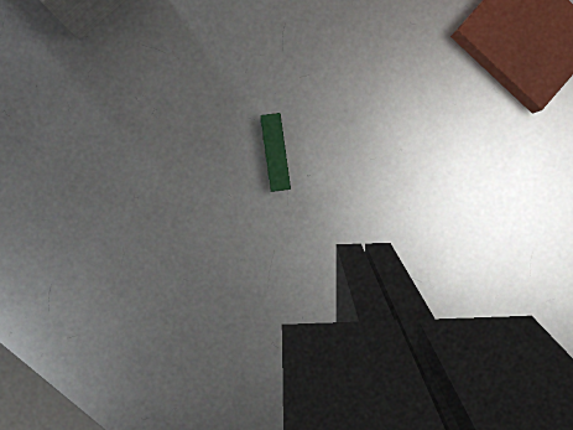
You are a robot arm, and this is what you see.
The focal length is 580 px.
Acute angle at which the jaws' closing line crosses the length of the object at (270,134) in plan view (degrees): 84°
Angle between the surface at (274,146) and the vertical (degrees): 90°
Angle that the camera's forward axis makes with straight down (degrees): 4°
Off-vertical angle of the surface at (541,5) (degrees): 90°
